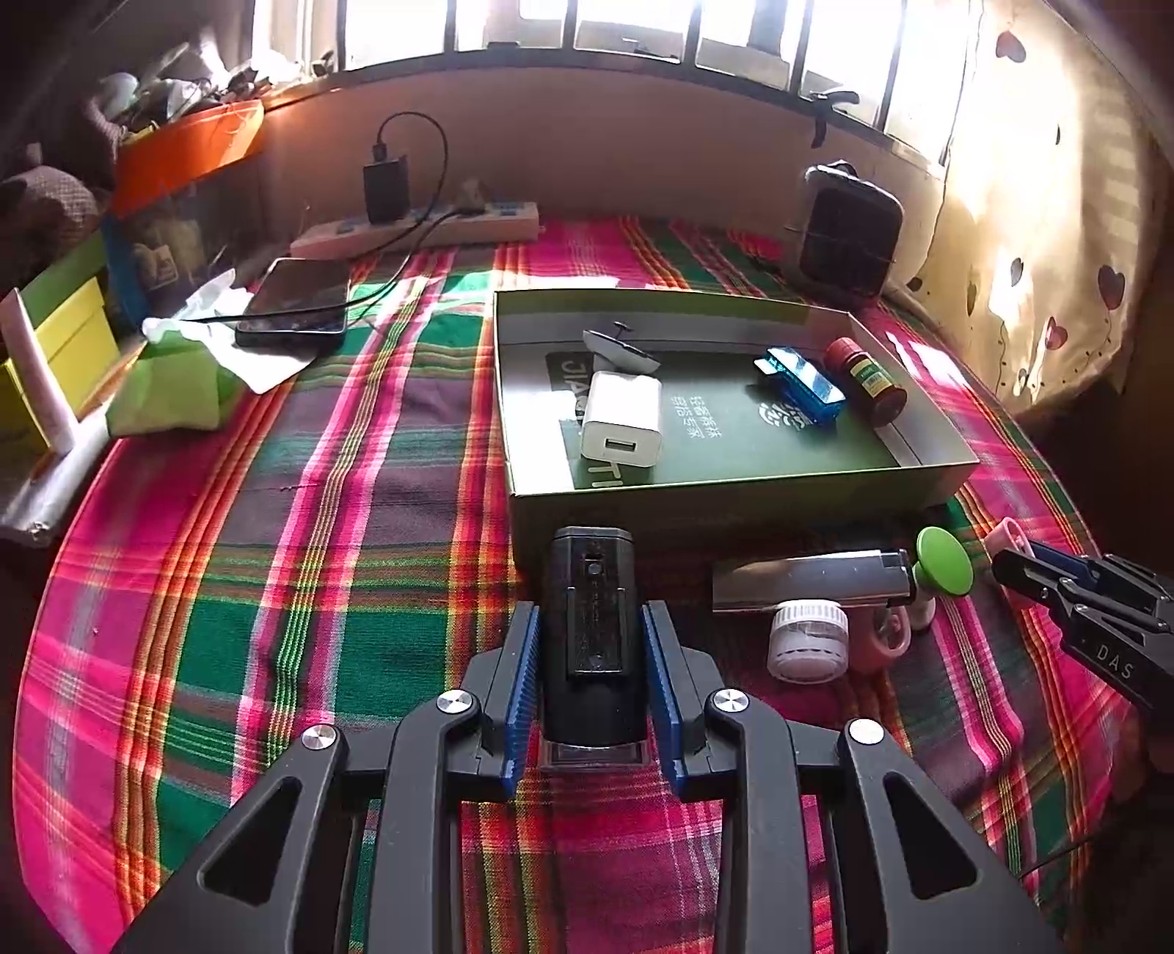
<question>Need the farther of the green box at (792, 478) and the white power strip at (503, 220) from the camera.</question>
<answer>the white power strip</answer>
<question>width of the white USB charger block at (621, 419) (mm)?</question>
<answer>32 mm</answer>
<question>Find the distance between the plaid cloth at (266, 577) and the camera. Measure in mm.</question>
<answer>143 mm</answer>
